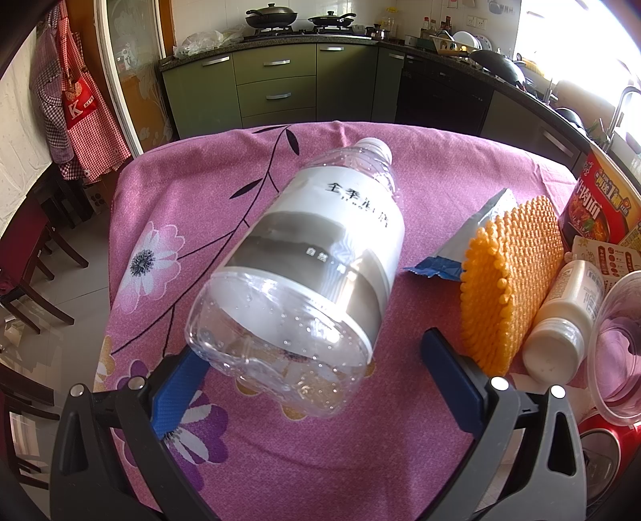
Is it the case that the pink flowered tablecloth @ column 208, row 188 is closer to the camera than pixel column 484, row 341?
no
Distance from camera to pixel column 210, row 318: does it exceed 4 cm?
yes
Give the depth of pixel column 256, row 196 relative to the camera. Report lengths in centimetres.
17.4 cm.
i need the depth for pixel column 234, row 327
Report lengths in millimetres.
Maybe 68 mm.
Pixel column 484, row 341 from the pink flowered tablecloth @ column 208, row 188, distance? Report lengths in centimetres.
About 21.0 cm apart.
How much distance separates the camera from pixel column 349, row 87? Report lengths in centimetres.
I'd estimate 124.4 cm.
